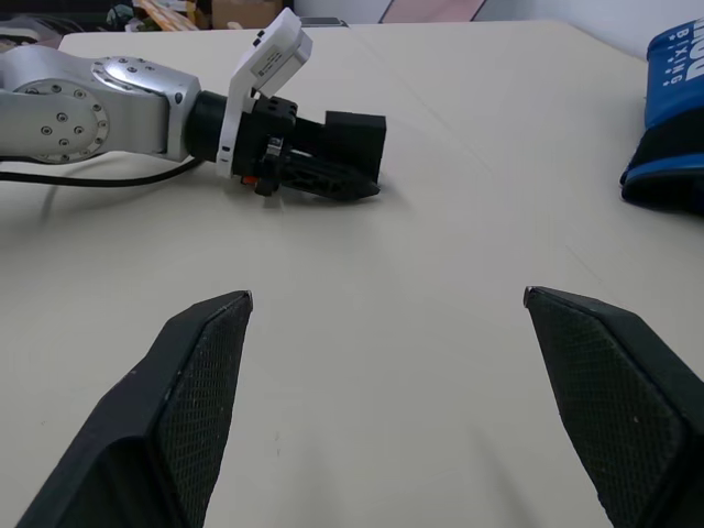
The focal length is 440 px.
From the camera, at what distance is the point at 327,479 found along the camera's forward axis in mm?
180

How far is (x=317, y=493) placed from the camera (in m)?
0.175

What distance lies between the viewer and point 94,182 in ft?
0.995

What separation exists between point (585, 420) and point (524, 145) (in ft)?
1.267

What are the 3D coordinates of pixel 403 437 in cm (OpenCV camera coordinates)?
(2.6, 7.8, 19.5)

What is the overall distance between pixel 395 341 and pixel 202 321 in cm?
16.6

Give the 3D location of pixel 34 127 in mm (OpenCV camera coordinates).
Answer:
(-187, -82, 257)

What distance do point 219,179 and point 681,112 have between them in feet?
1.284

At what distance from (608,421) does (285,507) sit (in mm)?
139

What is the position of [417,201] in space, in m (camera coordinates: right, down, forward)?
(0.054, -0.047, 0.332)

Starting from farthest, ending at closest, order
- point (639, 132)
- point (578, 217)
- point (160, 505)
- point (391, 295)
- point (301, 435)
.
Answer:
point (639, 132), point (578, 217), point (391, 295), point (301, 435), point (160, 505)

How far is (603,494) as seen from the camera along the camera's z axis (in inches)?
2.91

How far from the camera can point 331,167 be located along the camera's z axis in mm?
308

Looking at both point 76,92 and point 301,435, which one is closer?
point 301,435

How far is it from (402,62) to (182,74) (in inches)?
13.71

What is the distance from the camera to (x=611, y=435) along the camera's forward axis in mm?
71

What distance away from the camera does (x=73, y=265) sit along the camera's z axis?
26.1 centimetres

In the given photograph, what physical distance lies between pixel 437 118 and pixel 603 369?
415 millimetres

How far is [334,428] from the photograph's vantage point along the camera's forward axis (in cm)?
19.6

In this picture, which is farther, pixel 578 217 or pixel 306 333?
pixel 578 217

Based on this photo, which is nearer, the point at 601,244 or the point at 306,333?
the point at 306,333

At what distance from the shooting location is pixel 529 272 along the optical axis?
284 millimetres

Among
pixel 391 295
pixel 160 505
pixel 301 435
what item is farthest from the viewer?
pixel 391 295
